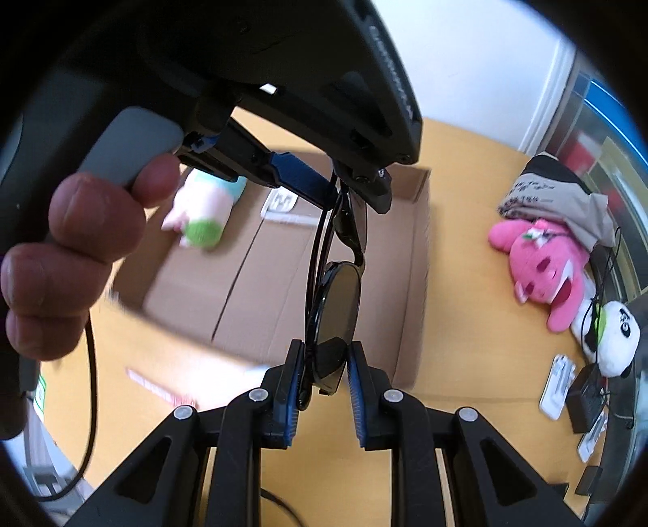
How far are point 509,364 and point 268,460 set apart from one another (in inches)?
14.91

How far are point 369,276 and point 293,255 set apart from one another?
5.06 inches

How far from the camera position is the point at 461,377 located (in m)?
0.293

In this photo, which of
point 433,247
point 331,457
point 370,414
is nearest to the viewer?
point 370,414

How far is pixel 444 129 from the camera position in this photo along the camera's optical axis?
574mm

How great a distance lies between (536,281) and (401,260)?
239 mm

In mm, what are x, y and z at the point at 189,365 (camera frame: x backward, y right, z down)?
(-334, -218, 147)

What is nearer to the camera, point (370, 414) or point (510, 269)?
point (370, 414)

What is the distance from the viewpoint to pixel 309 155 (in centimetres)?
42.7

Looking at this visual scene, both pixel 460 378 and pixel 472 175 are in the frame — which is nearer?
pixel 460 378

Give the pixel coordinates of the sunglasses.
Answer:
(336,300)

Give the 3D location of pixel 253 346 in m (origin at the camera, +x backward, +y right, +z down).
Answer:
(-0.341, -0.105, 0.107)

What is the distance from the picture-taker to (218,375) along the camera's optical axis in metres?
0.325

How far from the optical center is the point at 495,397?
0.269m

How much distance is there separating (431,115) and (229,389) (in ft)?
2.819

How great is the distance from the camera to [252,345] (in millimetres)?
342

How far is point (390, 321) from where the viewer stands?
1.128 feet

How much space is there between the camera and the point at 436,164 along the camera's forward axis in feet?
1.631
